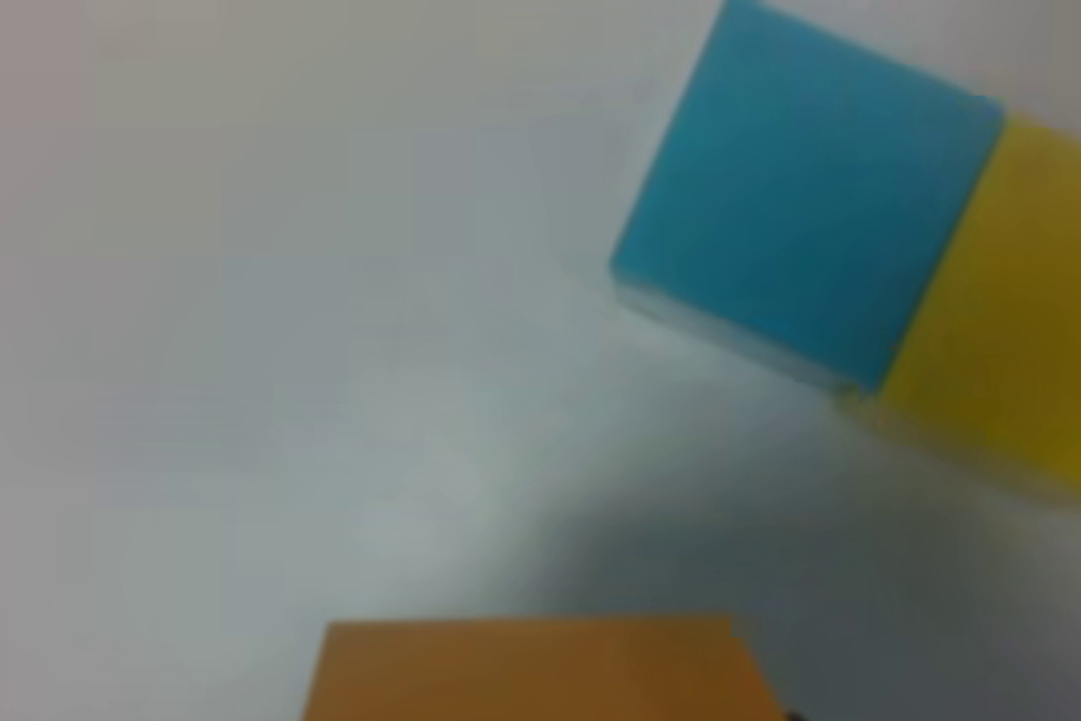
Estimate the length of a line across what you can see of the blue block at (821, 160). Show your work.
True size ~ 4.0 cm
Edge pixels: (747, 327), (870, 52)
Size in pixels = sqrt((870 - 747)**2 + (327 - 52)**2) = 301 px
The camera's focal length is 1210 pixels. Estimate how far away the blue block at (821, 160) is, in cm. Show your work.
Depth = focal length * true size / size in pixels = 1210 * 4.0 / 301 = 16.1 cm
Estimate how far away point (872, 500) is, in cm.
21.0
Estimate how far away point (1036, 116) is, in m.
0.211
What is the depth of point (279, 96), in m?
0.221
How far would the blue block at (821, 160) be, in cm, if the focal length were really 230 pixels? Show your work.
Depth = focal length * true size / size in pixels = 230 * 4.0 / 301 = 3.1 cm
